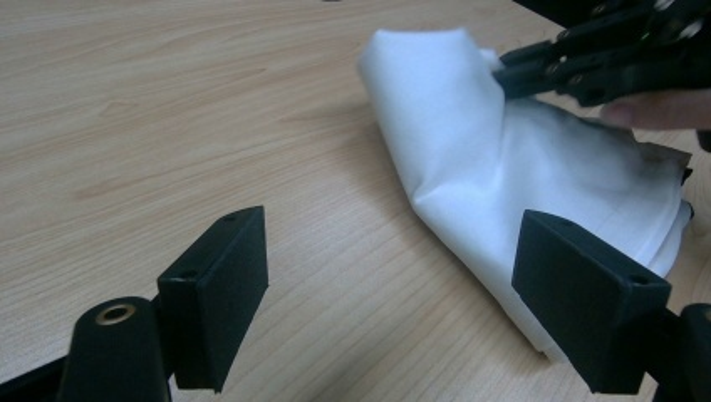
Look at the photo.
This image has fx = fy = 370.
Question: distance camera the cloth located at (453, 143)
Answer in centimetres. No need to be exact.
Answer: 20

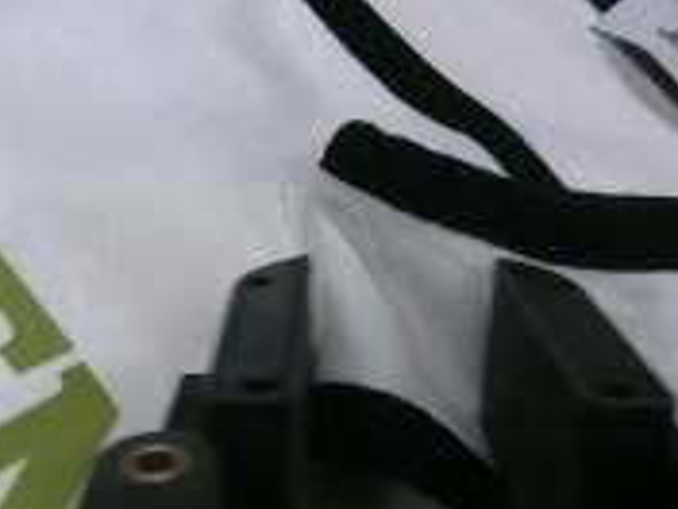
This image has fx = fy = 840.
Question: distance camera pixel (344, 79)
Answer in centimetres. No need to be exact.
Answer: 14

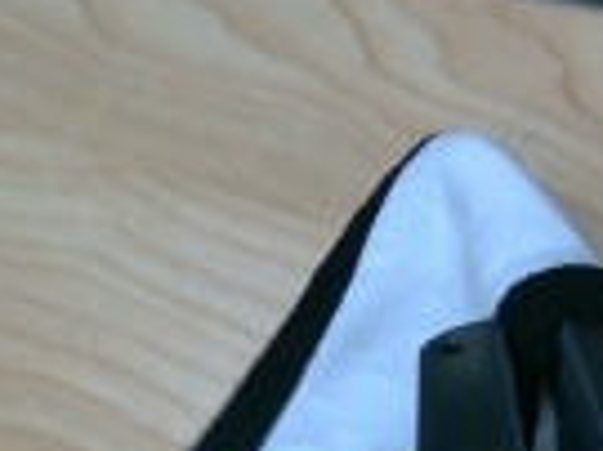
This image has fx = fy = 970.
Question: distance camera pixel (350, 404)
Answer in centimetres. No need to be exact.
Answer: 11

